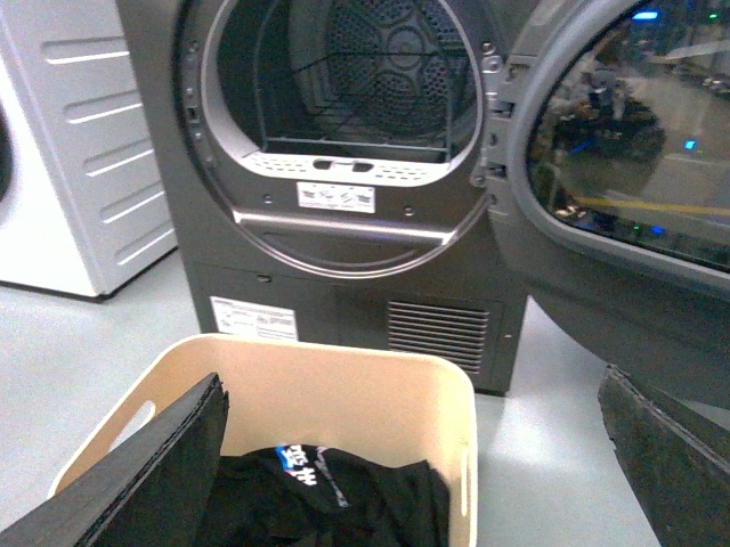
**How far back from the lens is the black garment at pixel x=331, y=497 (millimeters)? Reply in plain English.**
The range from the camera to the black garment at pixel x=331, y=497 is 530 millimeters.

**Is the surface at x=503, y=59 farther from the camera than the surface at x=135, y=19?**
no

**what depth is the surface at x=252, y=311 at
In millimeters, please. Reply in plain English.**
The surface at x=252, y=311 appears at a camera distance of 845 millimeters.

